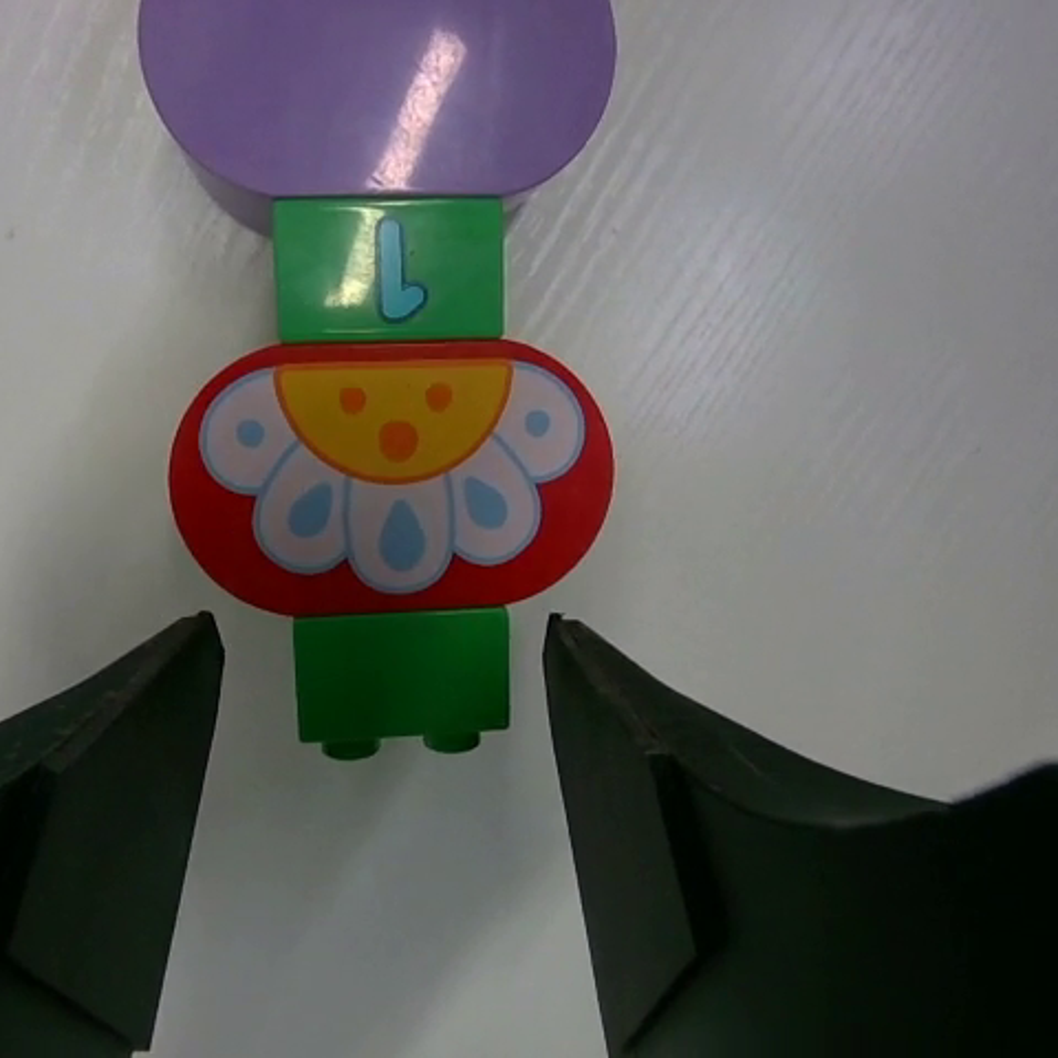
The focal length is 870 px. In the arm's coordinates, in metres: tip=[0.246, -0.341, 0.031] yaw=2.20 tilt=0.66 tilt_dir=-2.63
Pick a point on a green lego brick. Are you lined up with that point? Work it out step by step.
Green lego brick: pixel (373, 270)
Spot straight below the gripper: (379, 637)
Error right in the picture ≈ 0.000 m
Error up in the picture ≈ 0.059 m
Picture right, in the arm's axes = (cos(yaw), sin(yaw)) = (cos(2.20), sin(2.20)) = (-0.589, 0.808)
Picture up, in the arm's axes = (-sin(yaw), cos(yaw)) = (-0.808, -0.589)
Move = error right × picture right + error up × picture up = 0.000 × (-0.589, 0.808) + 0.059 × (-0.808, -0.589) = (-0.048, -0.035) m
New position = tip + move = (0.246, -0.341) + (-0.048, -0.035) = (0.198, -0.376) m
Distance to move = √((-0.048)² + (-0.035)²) = 0.059 m
Lined up (within 0.02 m)? 0.059 ≥ 0.02, so no
